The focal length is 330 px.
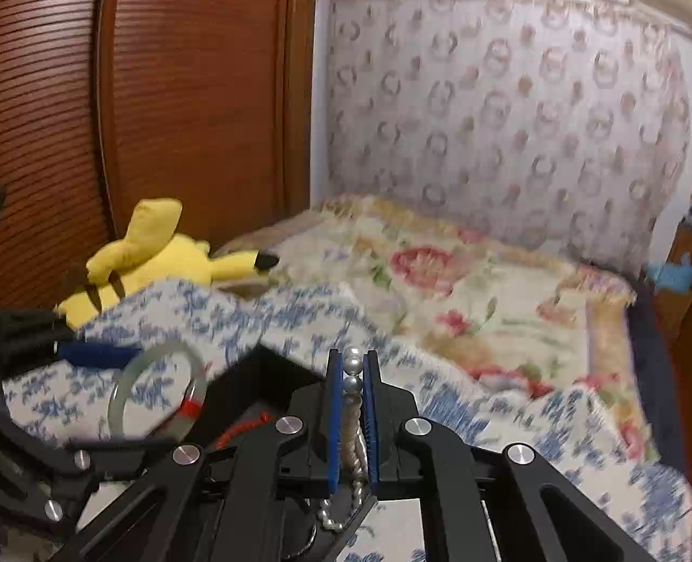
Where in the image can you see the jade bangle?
(156, 390)

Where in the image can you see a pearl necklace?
(352,374)

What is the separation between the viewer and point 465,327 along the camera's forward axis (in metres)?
0.79

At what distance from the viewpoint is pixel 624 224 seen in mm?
1371

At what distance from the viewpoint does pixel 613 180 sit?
1.32 meters

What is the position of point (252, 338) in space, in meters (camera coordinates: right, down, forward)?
(-0.097, 0.059, 0.328)

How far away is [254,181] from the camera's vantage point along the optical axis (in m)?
1.19

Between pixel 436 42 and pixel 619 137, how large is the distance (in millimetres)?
1184

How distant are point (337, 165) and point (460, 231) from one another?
1.23 meters

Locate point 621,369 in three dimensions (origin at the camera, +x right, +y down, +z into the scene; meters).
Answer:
(0.712, 0.231, 0.610)

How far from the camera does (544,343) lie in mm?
726

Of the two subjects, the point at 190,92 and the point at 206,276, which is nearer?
the point at 206,276

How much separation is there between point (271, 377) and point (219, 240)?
99.2cm

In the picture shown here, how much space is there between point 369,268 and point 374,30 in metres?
1.65

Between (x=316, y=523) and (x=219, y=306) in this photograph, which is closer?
(x=316, y=523)

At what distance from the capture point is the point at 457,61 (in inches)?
59.90

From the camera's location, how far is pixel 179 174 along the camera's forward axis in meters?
0.88

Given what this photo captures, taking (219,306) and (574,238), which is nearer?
(219,306)

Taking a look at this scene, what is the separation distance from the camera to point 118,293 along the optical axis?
54.9 cm
